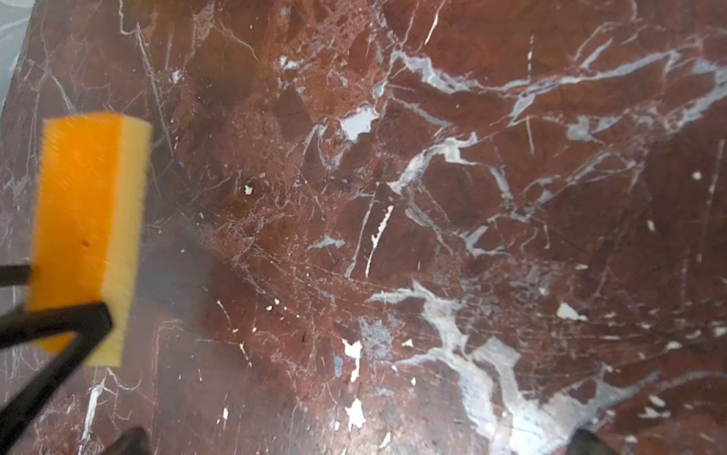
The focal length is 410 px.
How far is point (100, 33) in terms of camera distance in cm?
37.6

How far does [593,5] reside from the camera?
0.498 feet

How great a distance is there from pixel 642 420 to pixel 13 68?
74.7 cm

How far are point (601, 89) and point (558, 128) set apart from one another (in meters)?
0.018

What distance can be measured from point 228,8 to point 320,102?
0.388 feet

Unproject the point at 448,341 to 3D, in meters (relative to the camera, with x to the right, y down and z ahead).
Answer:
(0.033, 0.041, 0.164)

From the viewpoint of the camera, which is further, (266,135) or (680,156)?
(266,135)

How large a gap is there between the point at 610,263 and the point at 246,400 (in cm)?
17.7

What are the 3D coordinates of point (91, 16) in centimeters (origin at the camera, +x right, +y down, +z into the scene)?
(-26.9, -19.6, 39.3)

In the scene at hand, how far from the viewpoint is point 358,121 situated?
0.202m

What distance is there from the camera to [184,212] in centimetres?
26.8

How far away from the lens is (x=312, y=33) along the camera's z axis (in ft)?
0.745

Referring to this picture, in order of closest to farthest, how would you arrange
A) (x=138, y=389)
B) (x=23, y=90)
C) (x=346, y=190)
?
(x=346, y=190)
(x=138, y=389)
(x=23, y=90)

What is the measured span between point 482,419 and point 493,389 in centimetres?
1.1

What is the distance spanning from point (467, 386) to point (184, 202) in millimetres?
205

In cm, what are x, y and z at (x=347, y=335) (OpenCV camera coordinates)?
(-0.7, 4.5, 18.9)

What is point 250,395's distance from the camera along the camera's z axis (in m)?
0.215

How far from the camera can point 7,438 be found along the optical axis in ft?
0.535

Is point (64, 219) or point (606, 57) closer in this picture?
point (606, 57)

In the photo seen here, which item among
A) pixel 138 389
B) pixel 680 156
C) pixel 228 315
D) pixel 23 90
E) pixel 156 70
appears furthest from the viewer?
pixel 23 90

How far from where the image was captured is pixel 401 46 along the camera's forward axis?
0.195 m

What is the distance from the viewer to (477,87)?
171 mm

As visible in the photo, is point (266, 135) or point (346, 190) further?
point (266, 135)
